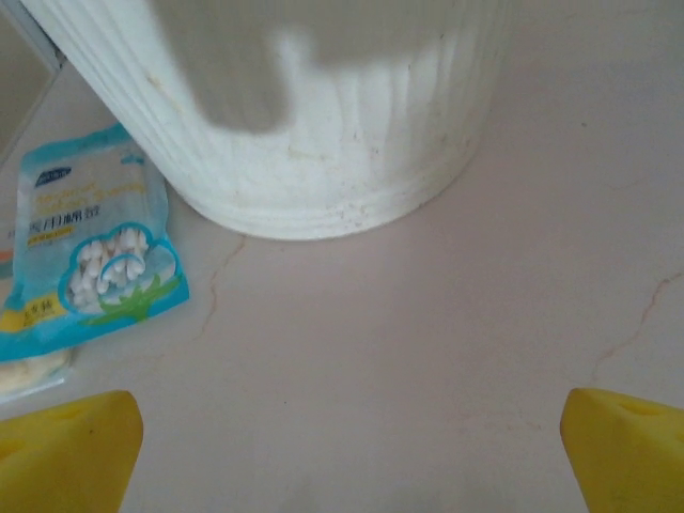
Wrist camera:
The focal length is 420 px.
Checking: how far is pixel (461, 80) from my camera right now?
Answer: It's roughly 0.175 m from the lens.
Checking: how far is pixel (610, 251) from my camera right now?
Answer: It's roughly 0.208 m from the lens.
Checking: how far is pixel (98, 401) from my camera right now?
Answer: It's roughly 0.085 m from the lens.
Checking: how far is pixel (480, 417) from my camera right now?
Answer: It's roughly 0.176 m from the lens.
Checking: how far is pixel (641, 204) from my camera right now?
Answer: It's roughly 0.220 m from the lens.
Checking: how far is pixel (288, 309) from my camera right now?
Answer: It's roughly 0.213 m from the lens.
